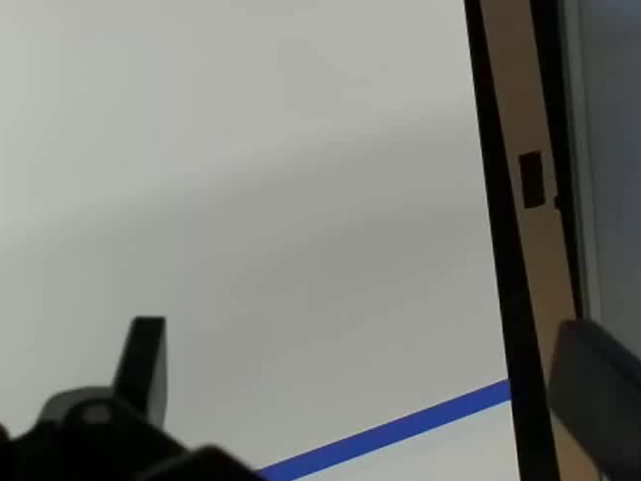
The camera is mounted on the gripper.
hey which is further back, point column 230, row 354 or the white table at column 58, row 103 Point column 230, row 354.
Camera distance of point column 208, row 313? About 581 millimetres from the camera.
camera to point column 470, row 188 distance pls Looks like 640 millimetres.
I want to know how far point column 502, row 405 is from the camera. Estimated at 715 millimetres.
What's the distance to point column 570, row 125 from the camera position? 678 millimetres.
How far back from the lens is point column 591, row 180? 710 millimetres.
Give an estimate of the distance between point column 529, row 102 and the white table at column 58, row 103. About 391 millimetres, straight-line.
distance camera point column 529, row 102 It's 646 millimetres away.
